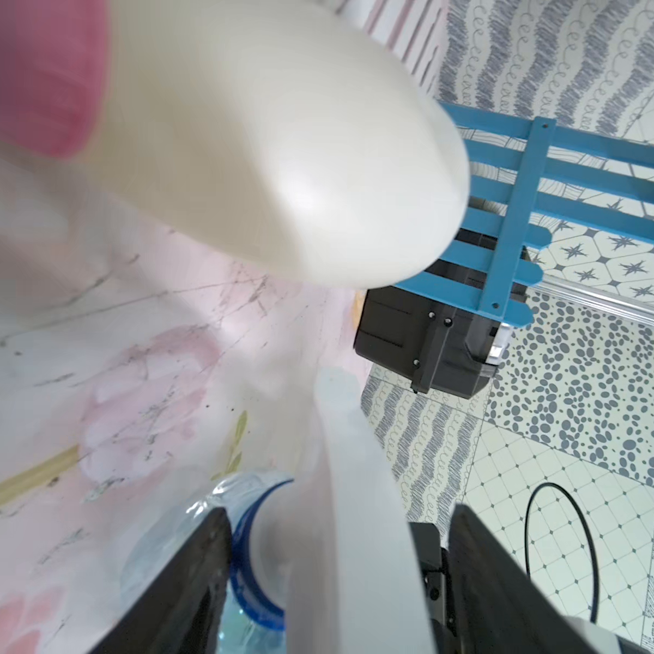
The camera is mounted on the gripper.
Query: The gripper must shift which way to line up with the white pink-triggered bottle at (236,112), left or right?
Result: left
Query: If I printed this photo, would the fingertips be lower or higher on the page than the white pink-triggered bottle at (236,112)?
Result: lower
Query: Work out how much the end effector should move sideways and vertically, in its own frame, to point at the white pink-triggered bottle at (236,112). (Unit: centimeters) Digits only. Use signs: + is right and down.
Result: -2.0, -8.9
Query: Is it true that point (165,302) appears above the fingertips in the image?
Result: yes
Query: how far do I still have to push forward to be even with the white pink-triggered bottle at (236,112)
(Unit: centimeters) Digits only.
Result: 1.7
